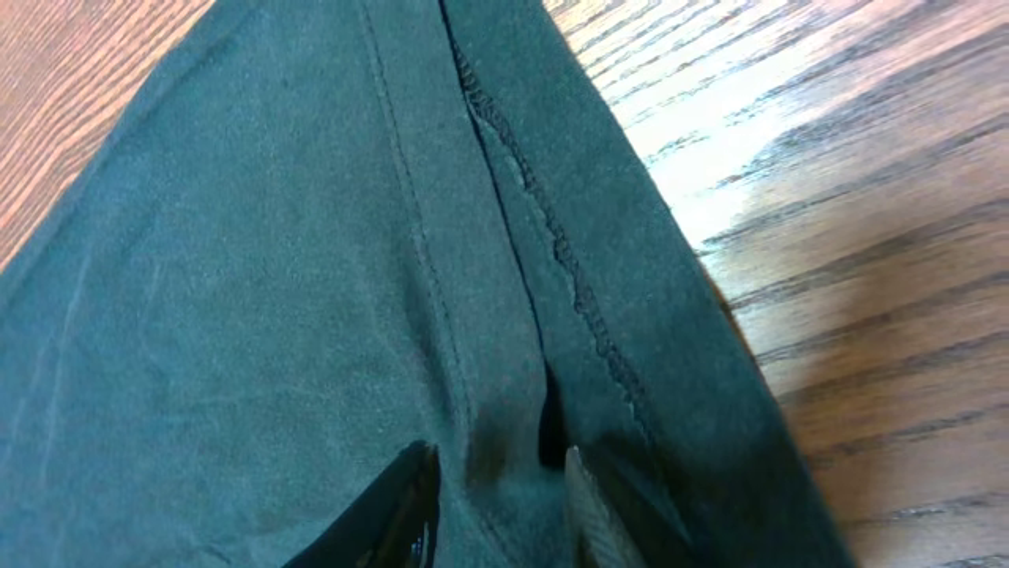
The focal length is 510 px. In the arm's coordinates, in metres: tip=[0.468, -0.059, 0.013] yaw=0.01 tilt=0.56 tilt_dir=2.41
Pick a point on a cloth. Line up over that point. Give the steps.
Cloth: pixel (284, 269)
Where the gripper would land: (535, 438)
Offset right in the picture ≈ -0.078 m
Offset up in the picture ≈ 0.035 m
Picture right, in the arm's axes = (cos(yaw), sin(yaw)) = (cos(0.01), sin(0.01)) = (1.000, 0.010)
Picture up, in the arm's axes = (-sin(yaw), cos(yaw)) = (-0.010, 1.000)
Move = offset right × picture right + offset up × picture up = -0.078 × (1.000, 0.010) + 0.035 × (-0.010, 1.000) = (-0.078, 0.034) m
New position = tip + move = (0.468, -0.059) + (-0.078, 0.034) = (0.390, -0.025) m
Length of the move = √((-0.078)² + 0.034²) = 0.085 m
Lined up already (within 0.02 m)? 0.085 ≥ 0.02, so no
